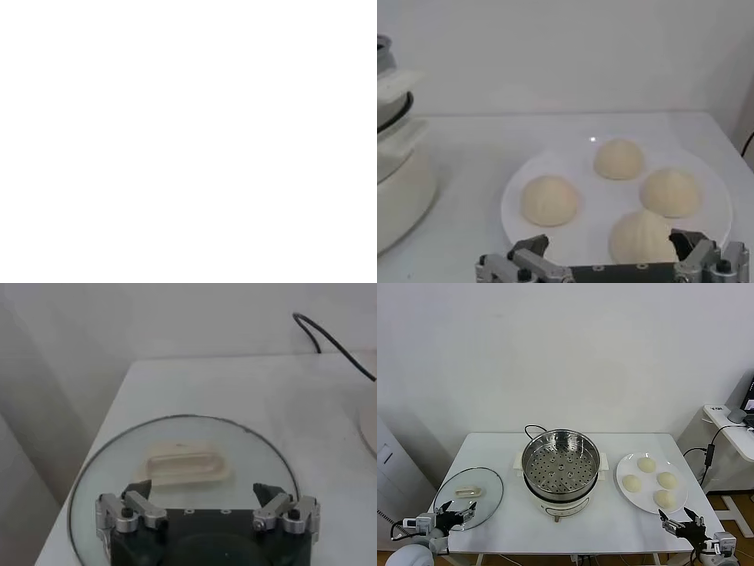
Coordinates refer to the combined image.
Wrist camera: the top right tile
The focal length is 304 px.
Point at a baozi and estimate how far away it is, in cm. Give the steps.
Location: (549, 199)
Opposite edges: (520, 201), (577, 201)
Size in the image = 577 - 520 = 57 px
Physical size ~ 8.1 cm
Distance from the camera = focal length * physical size / size in the image = 304 * 8.1 / 57 = 43.2 cm
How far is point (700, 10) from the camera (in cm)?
58.0
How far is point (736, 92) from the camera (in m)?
0.68
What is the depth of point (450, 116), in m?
0.72
